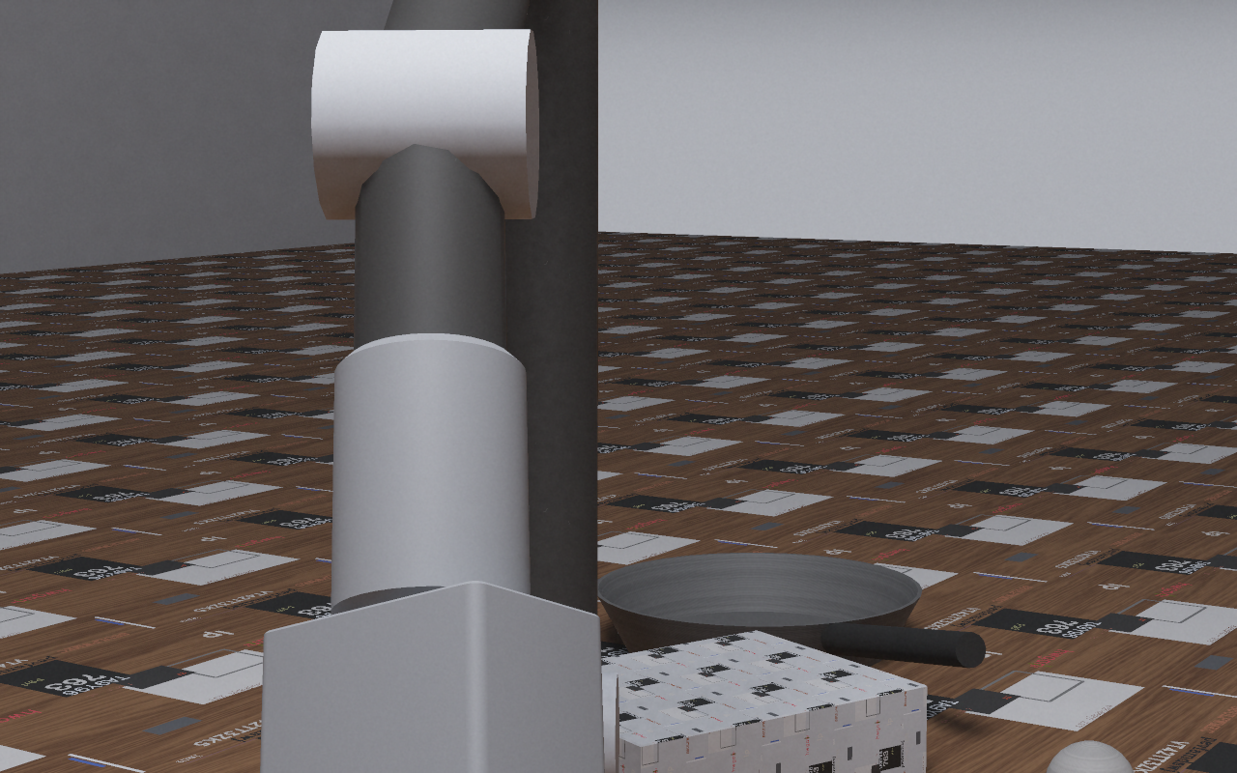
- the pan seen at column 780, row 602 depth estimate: 1.66 m.
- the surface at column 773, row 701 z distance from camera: 1.21 m.
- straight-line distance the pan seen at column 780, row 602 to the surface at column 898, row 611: 0.18 m.
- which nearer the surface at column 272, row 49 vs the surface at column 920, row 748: The surface at column 920, row 748.
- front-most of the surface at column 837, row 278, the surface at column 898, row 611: The surface at column 898, row 611.
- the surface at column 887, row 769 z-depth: 1.24 m.
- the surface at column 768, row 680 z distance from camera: 1.26 m.
